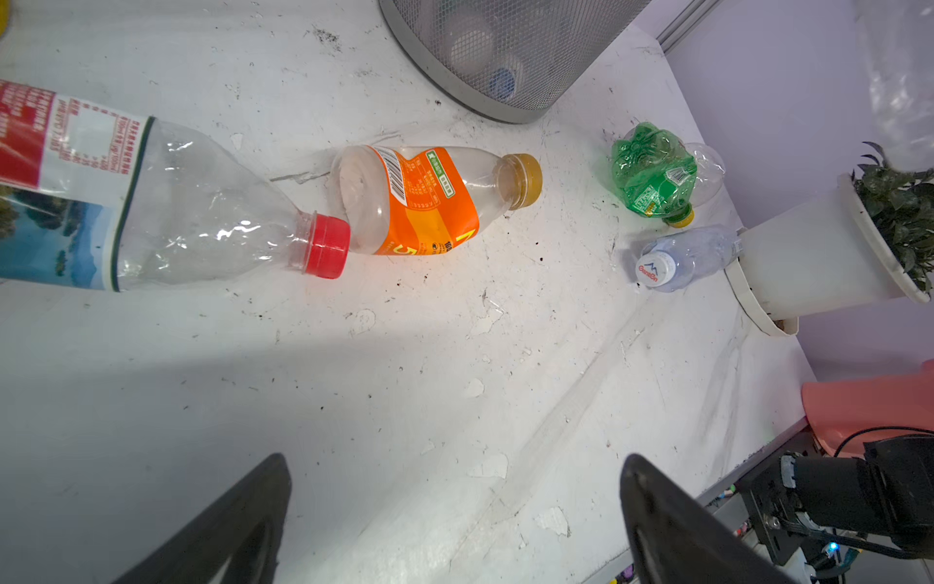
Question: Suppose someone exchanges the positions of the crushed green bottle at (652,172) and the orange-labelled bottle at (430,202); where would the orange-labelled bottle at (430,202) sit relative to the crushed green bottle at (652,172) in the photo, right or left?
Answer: right

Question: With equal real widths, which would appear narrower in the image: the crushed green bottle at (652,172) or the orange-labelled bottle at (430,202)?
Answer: the crushed green bottle

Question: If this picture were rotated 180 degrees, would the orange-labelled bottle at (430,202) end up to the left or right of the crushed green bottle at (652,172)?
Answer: right

